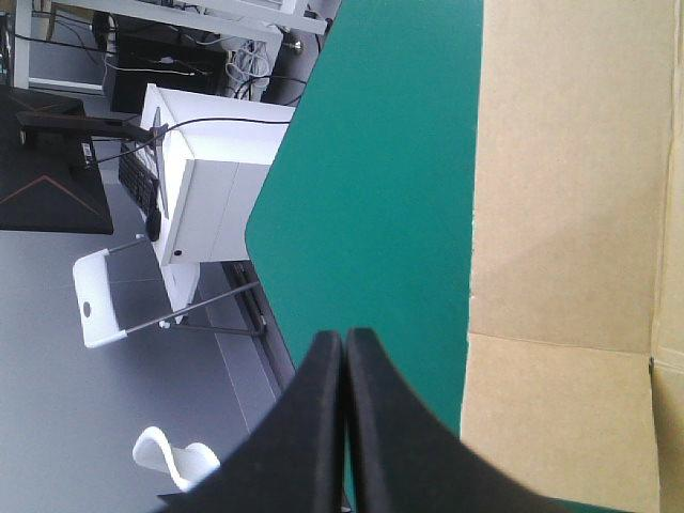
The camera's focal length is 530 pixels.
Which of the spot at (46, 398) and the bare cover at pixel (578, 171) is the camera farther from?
The spot at (46, 398)
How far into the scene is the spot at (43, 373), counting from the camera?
2.22 m
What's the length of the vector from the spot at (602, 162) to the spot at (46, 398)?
2.40 m
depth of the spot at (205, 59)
2.45 m
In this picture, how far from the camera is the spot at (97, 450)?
2.11 m
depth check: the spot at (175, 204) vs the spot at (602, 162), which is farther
The spot at (175, 204)
